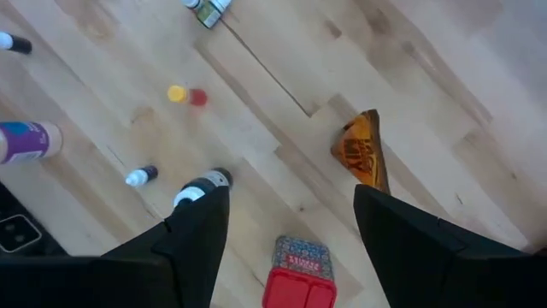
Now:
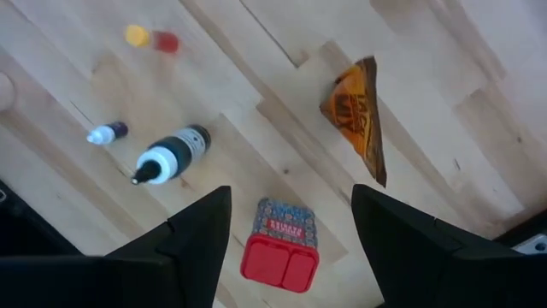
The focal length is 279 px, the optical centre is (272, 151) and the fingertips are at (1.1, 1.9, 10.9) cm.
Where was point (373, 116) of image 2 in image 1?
[379, 158]
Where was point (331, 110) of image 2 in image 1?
[341, 153]
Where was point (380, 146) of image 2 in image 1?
[387, 183]
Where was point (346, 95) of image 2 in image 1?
[354, 140]
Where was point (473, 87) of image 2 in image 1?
[466, 131]
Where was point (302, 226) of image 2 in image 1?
[319, 261]
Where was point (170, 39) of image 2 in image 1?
[201, 95]
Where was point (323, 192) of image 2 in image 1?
[336, 229]
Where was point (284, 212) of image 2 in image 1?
[301, 248]
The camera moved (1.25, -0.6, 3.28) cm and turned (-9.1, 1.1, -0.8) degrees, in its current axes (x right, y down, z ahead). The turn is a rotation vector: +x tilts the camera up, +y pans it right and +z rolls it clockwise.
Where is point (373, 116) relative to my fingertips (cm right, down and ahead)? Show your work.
In image 1: (379, 158)
Lens distortion: small
With the camera's turn undone = (379, 158) rotated by (9.1, -1.1, 0.8) degrees = (374, 115)
Disparity in x = 374 − 373 = 1 px, too small to triangulate
Estimated depth ≈ 17.5 cm
Right of the camera = (x − centre x) × depth ÷ focal length = (373 − 272) × 17.5 ÷ 279 = 6.3 cm
Down from the camera = (y − centre y) × depth ÷ focal length = (116 − 151) × 17.5 ÷ 279 = -2.2 cm
Offset = (right, down, depth) − fingertips = (6.3, -2.2, 17.5) − (1.1, 1.9, 10.9) = (5.2, -4.1, 6.6) cm
Between the fingers? no
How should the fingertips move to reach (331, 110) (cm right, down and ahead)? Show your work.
In image 1: (341, 153)
Lens distortion: small
With the camera's turn undone = (341, 153) rotated by (9.1, -1.1, 0.8) degrees = (336, 109)
Disparity in x = 336 − 331 = 5 px, too small to triangulate
Estimated depth ≈ 25.0 cm
Right of the camera = (x − centre x) × depth ÷ focal length = (331 − 272) × 25.0 ÷ 279 = 5.3 cm
Down from the camera = (y − centre y) × depth ÷ focal length = (110 − 151) × 25.0 ÷ 279 = -3.7 cm
Offset = (right, down, depth) − fingertips = (5.3, -3.7, 25.0) − (1.1, 1.9, 10.9) = (4.2, -5.6, 14.1) cm
Between the fingers? no
